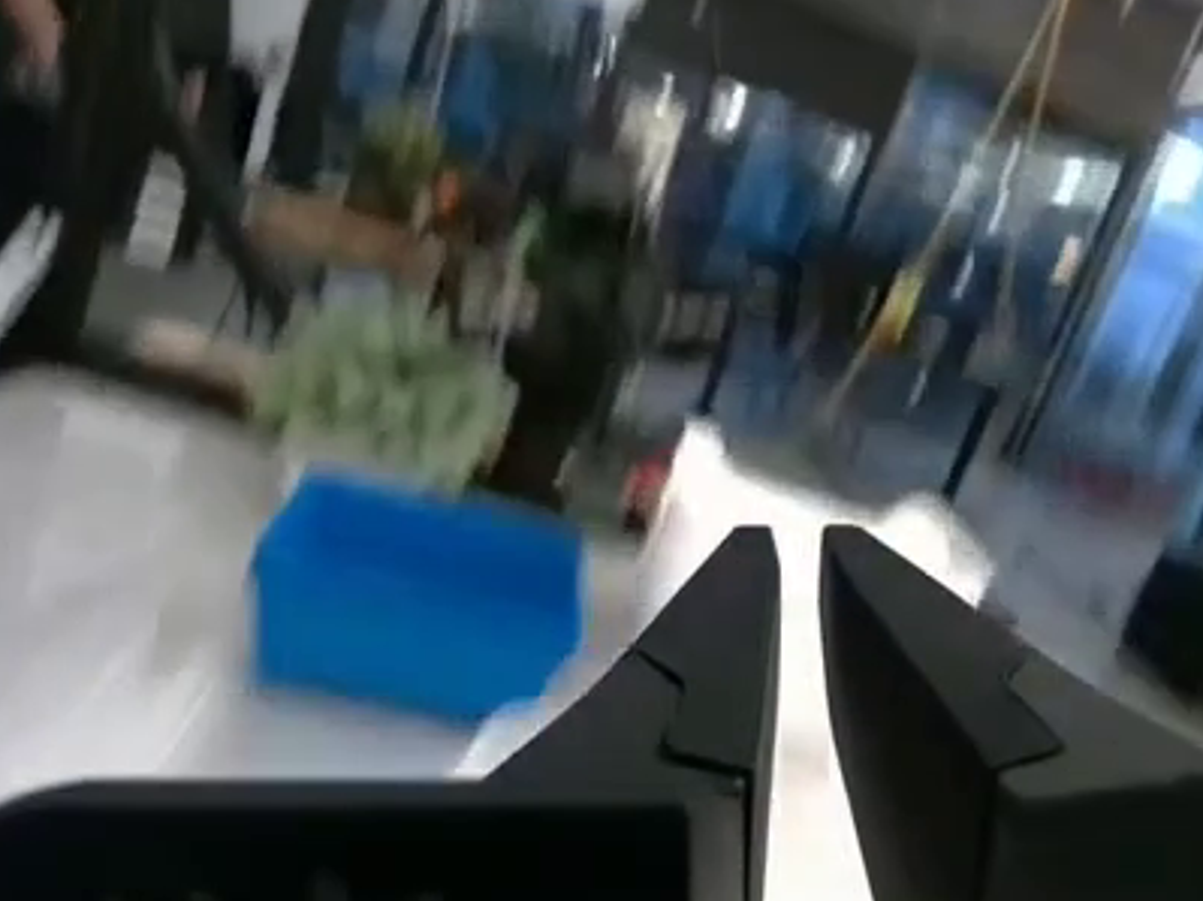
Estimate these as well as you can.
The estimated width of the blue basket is 16 centimetres.
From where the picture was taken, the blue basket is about 45 centimetres away.
